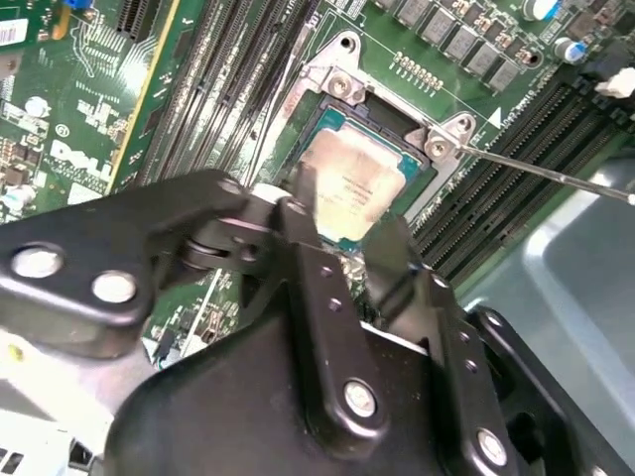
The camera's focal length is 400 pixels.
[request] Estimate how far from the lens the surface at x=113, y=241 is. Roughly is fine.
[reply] It's roughly 7 centimetres from the lens.
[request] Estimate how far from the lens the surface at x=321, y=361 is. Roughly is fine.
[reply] It's roughly 6 centimetres from the lens.
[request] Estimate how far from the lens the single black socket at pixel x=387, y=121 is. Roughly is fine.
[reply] It's roughly 16 centimetres from the lens.
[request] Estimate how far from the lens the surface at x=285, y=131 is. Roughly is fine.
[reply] It's roughly 16 centimetres from the lens.
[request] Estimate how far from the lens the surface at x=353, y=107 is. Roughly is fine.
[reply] It's roughly 15 centimetres from the lens.
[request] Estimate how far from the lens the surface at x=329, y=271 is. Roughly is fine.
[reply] It's roughly 9 centimetres from the lens.
